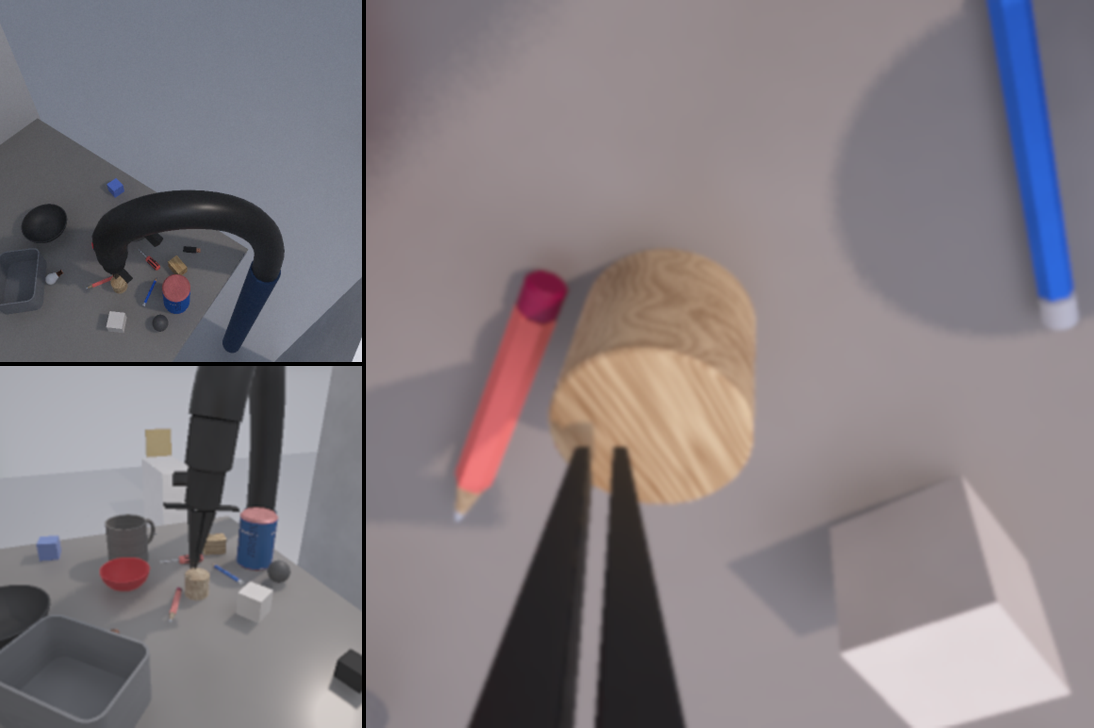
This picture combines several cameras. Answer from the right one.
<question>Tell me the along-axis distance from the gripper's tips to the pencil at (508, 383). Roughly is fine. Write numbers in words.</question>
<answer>five centimetres</answer>
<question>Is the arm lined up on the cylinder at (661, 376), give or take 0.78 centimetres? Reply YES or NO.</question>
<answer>NO</answer>
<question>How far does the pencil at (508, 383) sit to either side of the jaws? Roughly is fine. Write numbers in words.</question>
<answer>left three centimetres</answer>
